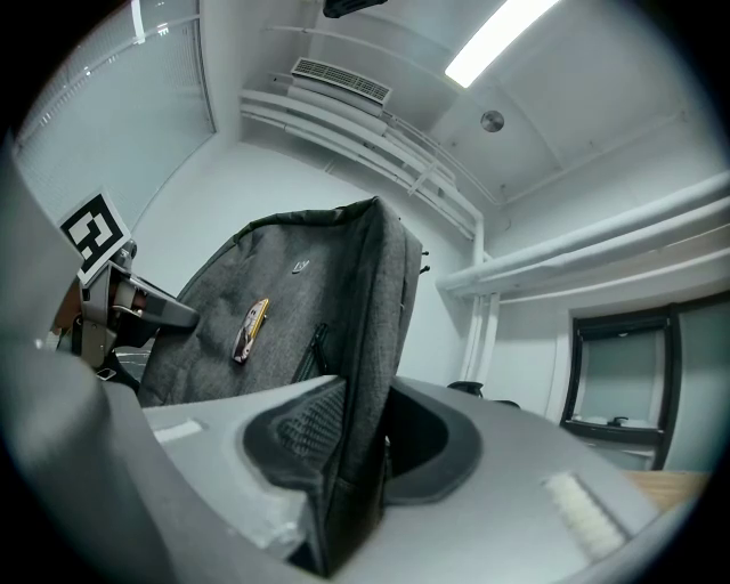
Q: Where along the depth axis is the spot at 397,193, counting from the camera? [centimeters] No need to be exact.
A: The depth is 181 cm.
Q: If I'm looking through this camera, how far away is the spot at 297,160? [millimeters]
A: 1421 mm, roughly.
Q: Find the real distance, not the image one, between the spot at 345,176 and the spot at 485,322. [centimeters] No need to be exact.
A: Roughly 205 cm in a straight line.
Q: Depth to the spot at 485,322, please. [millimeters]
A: Maybe 1486 mm.
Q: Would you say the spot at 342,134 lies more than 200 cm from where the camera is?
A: No.
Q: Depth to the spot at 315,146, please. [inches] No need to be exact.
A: I'd estimate 60 in.
